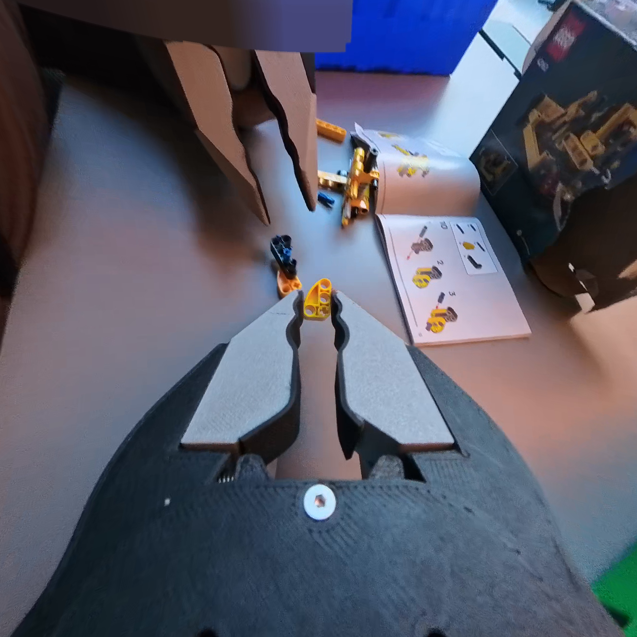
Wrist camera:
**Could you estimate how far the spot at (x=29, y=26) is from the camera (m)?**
~0.216 metres

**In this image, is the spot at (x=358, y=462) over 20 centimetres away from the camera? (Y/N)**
N

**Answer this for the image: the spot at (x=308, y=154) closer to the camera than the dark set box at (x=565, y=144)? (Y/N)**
Y

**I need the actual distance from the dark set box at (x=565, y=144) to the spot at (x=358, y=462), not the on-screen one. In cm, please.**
~27.2 centimetres

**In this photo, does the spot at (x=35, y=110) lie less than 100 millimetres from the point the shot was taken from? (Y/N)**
N

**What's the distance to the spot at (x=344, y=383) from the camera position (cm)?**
~8.0 centimetres

